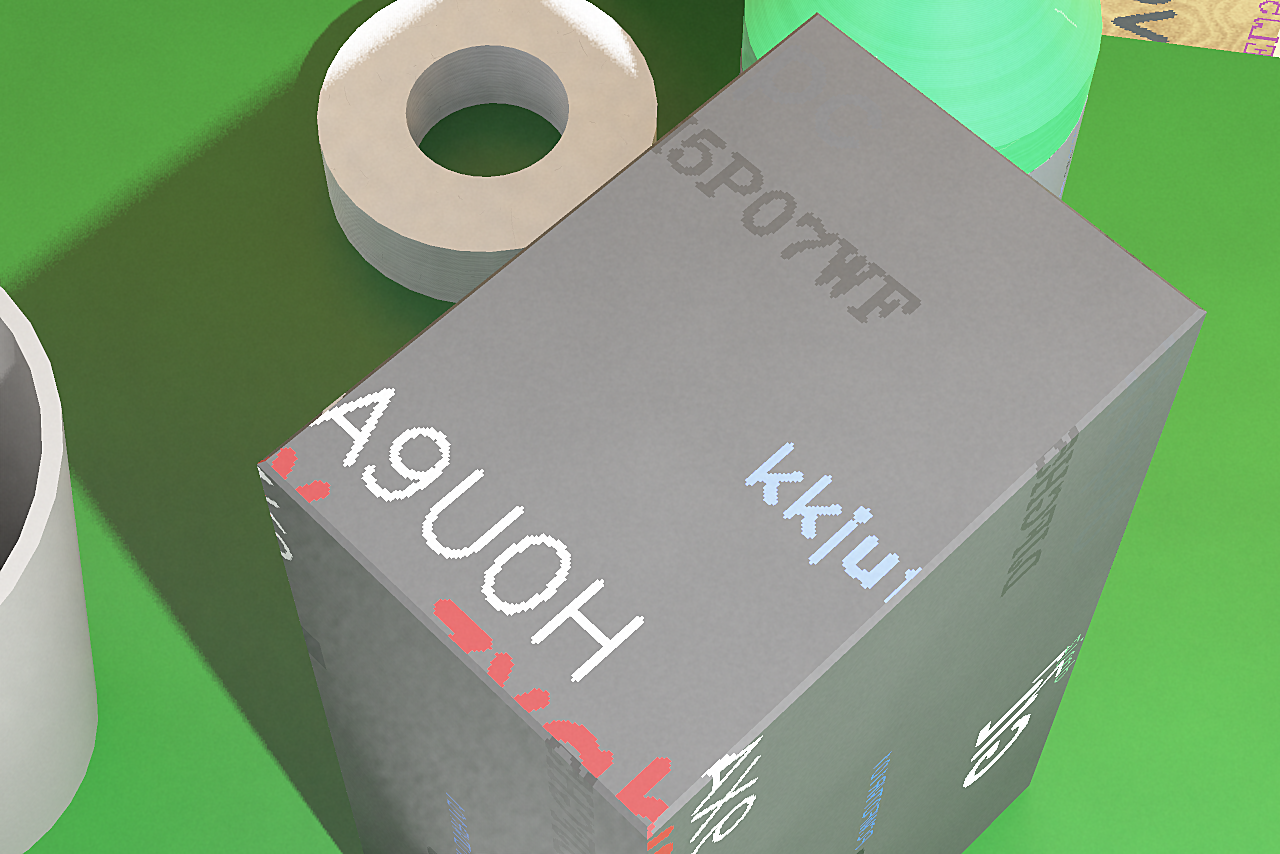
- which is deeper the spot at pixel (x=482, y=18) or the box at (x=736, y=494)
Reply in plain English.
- The spot at pixel (x=482, y=18).
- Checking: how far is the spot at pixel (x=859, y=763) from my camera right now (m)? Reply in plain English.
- The camera is 0.323m from the spot at pixel (x=859, y=763).
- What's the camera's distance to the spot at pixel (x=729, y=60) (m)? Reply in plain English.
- The depth is 0.517m.
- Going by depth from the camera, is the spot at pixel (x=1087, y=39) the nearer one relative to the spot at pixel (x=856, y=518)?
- No.
